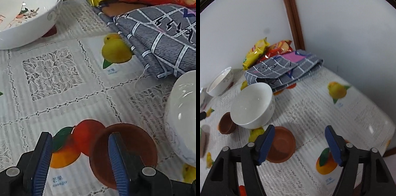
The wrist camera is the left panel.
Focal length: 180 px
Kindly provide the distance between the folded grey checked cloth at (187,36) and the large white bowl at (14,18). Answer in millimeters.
Somewhere around 345 millimeters.

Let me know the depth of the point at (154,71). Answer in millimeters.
Roughly 256 millimeters.

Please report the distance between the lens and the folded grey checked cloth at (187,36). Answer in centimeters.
I'd say 28.9 centimeters.

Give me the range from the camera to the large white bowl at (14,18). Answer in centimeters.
The large white bowl at (14,18) sits about 33.3 centimeters away.

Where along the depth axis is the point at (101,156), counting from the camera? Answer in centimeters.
The point at (101,156) sits about 18.6 centimeters away.

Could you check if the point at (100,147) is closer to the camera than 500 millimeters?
yes

